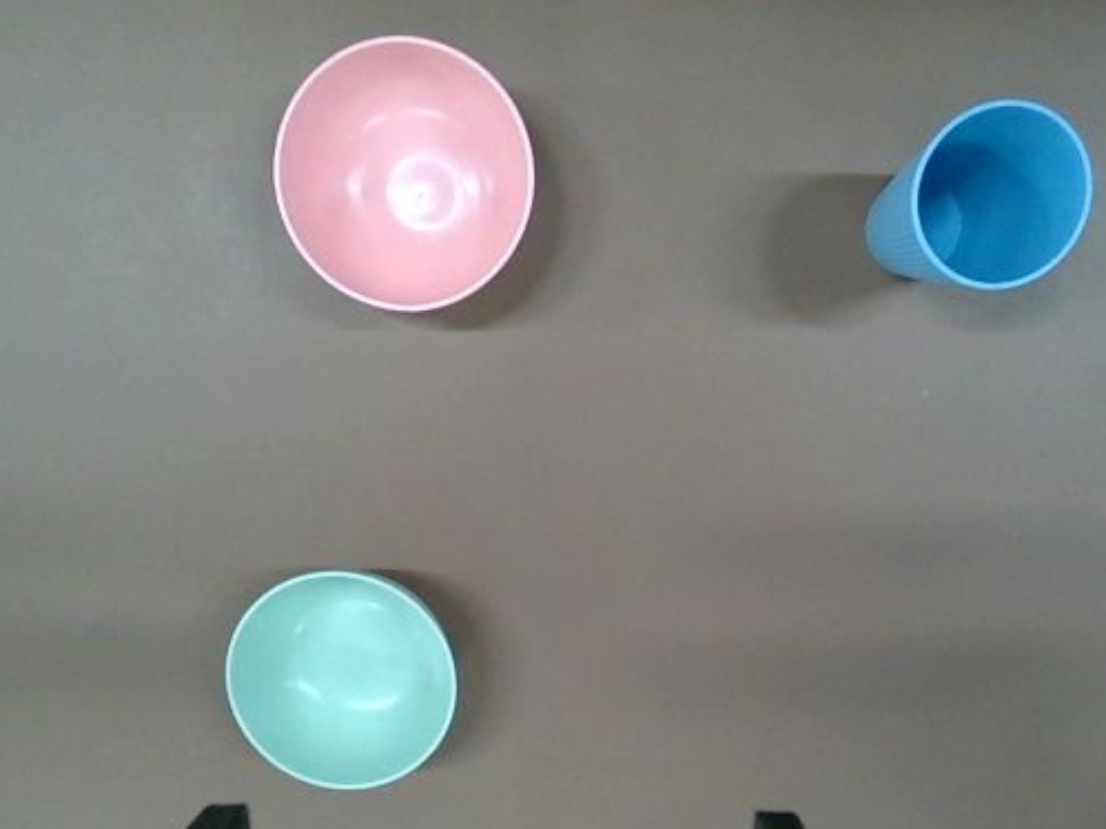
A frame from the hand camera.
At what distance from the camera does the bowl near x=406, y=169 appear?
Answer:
0.482m.
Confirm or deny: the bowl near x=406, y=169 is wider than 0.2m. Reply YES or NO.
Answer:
NO.
